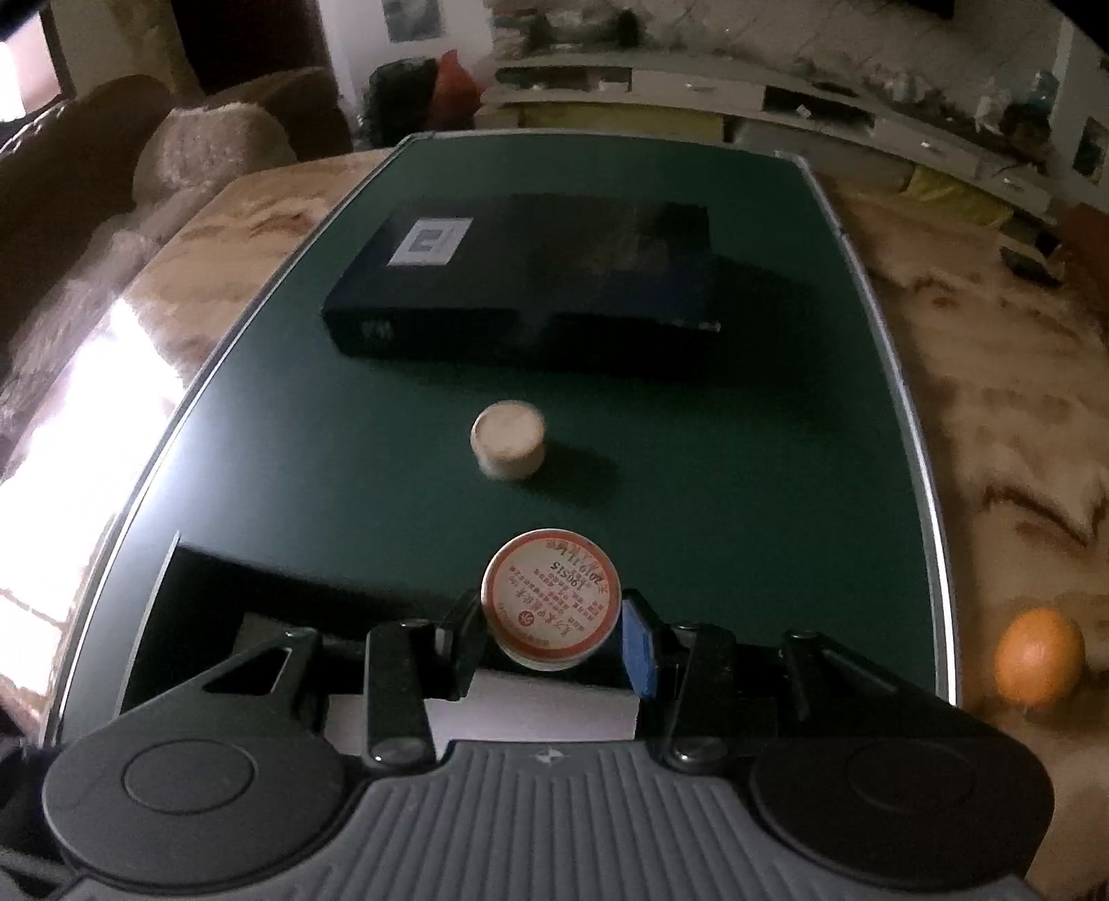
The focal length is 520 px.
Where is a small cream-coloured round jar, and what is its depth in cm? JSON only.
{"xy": [507, 441], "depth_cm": 27.6}
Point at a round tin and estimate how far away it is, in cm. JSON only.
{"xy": [549, 608], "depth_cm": 12.7}
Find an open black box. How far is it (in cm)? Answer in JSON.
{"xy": [202, 588], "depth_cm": 22.6}
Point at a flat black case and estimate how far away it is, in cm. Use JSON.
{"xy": [527, 283], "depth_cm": 31.2}
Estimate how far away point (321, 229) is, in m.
0.478
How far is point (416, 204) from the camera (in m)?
0.389
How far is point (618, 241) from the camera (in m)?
0.335
